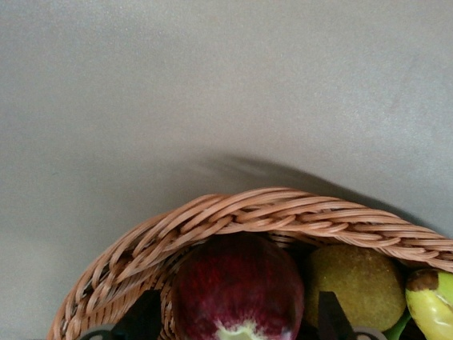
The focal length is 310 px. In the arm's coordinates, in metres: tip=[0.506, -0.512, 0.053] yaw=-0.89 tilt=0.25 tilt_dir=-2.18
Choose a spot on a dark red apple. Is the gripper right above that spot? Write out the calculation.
Dark red apple: at (236, 300)
Going straight down, the gripper lands at: (239, 312)
Error right in the picture ≈ 0.000 m
Error up in the picture ≈ 0.026 m
Picture right, in the arm's axes = (cos(yaw), sin(yaw)) = (cos(-0.89), sin(-0.89)) = (0.629, -0.777)
Picture up, in the arm's axes = (-sin(yaw), cos(yaw)) = (0.777, 0.629)
Move = error right * picture right + error up * picture up = 0.000 * (0.629, -0.777) + 0.026 * (0.777, 0.629) = (0.020, 0.016) m
Target = tip + move = (0.506, -0.512) + (0.020, 0.016) = (0.526, -0.496) m
Length of the move = sqrt(0.020^2 + 0.016^2) = 0.026 m
Lined up (within 0.02 m)? 0.026 >= 0.02, so no
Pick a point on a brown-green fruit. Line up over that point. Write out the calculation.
Brown-green fruit: at (356, 280)
Going straight down, the gripper lands at: (239, 312)
Error right in the picture ≈ 0.067 m
Error up in the picture ≈ 0.009 m
Picture right, in the arm's axes = (cos(yaw), sin(yaw)) = (cos(-0.89), sin(-0.89)) = (0.629, -0.777)
Picture up, in the arm's axes = (-sin(yaw), cos(yaw)) = (0.777, 0.629)
Move = error right * picture right + error up * picture up = 0.067 * (0.629, -0.777) + 0.009 * (0.777, 0.629) = (0.049, -0.046) m
Target = tip + move = (0.506, -0.512) + (0.049, -0.046) = (0.555, -0.558) m
Length of the move = sqrt(0.049^2 + (-0.046)^2) = 0.067 m
Lined up before moving (within 0.02 m)? 0.067 >= 0.02, so no
